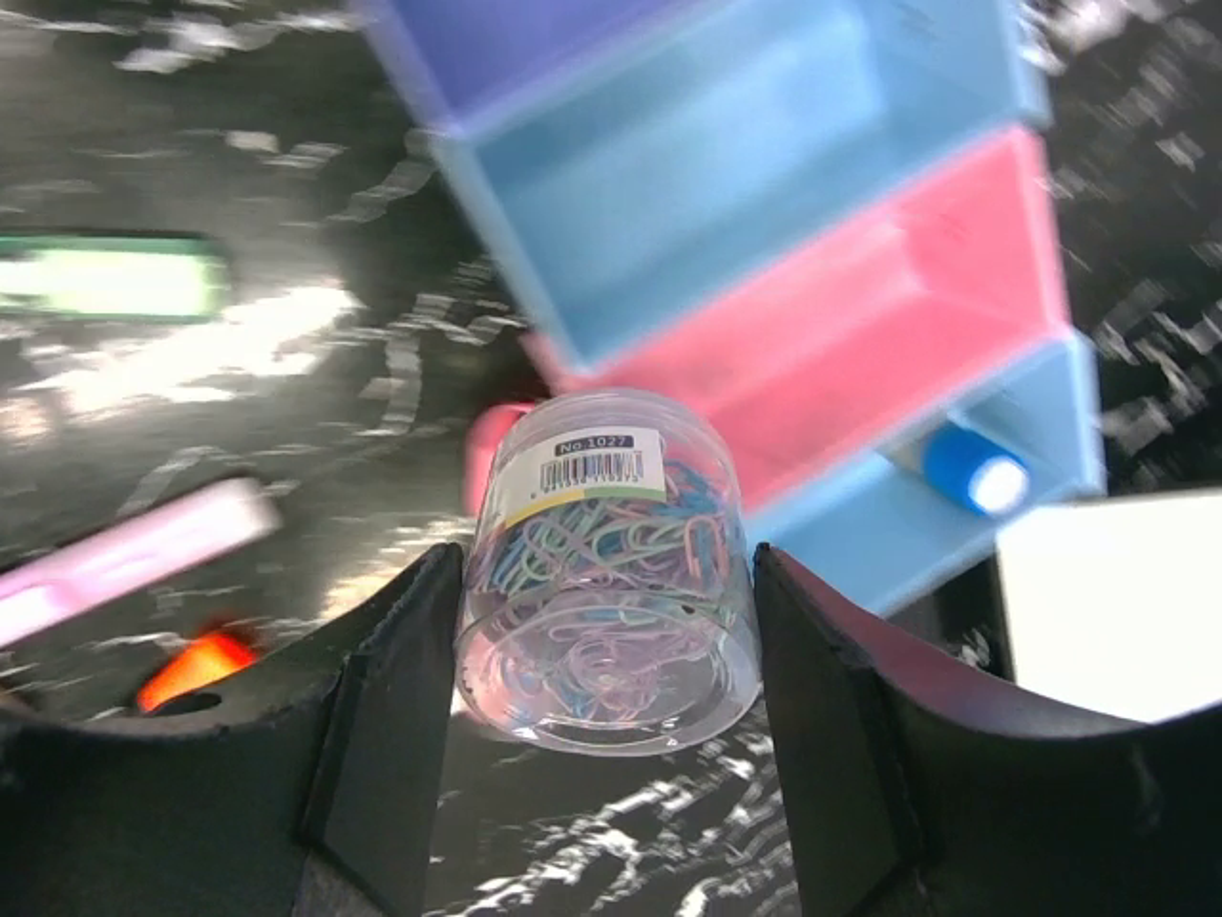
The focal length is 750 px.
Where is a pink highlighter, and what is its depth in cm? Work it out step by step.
Pixel: (222, 516)
Endpoints: (116, 526), (142, 588)
Size in the image = √((142 − 116)² + (588 − 526)²) = 67 px
Physical size ≈ 2.4 cm
Depth = focal length × physical size / size in the image = 750 × 2.4 / 67 = 26.9 cm
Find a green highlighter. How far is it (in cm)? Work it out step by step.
Pixel: (104, 277)
Endpoints: (115, 237), (115, 319)
Size in the image = 319 − 237 = 82 px
Physical size ≈ 2.6 cm
Depth = focal length × physical size / size in the image = 750 × 2.6 / 82 = 23.8 cm
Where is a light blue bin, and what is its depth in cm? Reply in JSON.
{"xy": [715, 142], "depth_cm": 27.7}
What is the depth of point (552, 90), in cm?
25.7
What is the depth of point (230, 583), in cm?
29.3
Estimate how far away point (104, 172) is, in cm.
23.3
